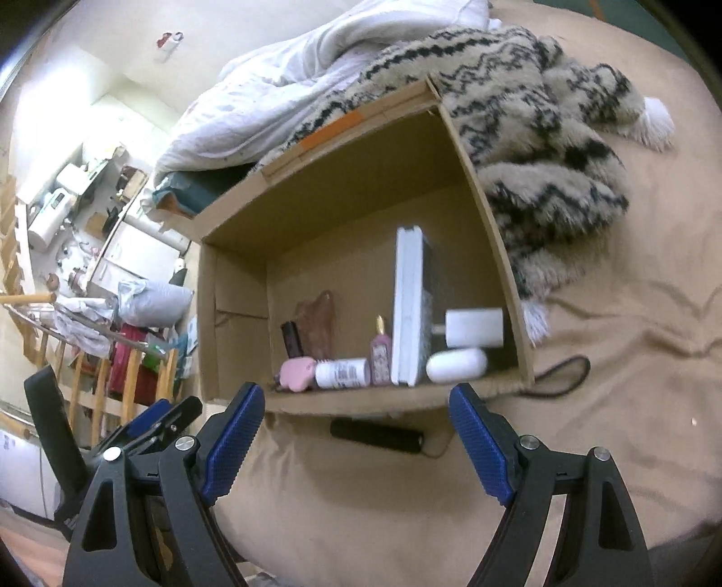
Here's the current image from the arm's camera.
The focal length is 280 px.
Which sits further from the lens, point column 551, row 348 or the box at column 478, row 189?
Point column 551, row 348
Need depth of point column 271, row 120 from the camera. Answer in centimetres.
Approximately 46.1 cm
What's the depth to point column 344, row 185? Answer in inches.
Approximately 9.2 in
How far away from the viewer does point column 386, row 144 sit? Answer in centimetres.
Approximately 18.5 cm
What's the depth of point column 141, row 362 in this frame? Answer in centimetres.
Approximately 145.4 cm
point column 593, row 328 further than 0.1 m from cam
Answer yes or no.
Yes
